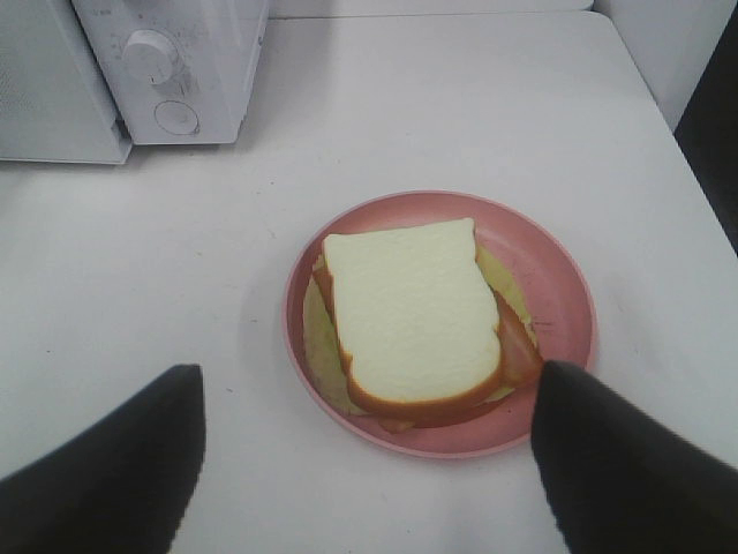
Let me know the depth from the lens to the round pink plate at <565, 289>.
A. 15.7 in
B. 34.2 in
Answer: A.
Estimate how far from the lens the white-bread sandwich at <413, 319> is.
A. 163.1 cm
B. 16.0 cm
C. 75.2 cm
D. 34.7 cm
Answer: D.
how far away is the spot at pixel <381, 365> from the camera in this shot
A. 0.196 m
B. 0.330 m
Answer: B.
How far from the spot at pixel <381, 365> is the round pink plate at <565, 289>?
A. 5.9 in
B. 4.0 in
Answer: A.
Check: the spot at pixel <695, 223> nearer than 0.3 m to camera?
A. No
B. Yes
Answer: A.
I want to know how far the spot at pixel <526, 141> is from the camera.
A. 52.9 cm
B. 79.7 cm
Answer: A.
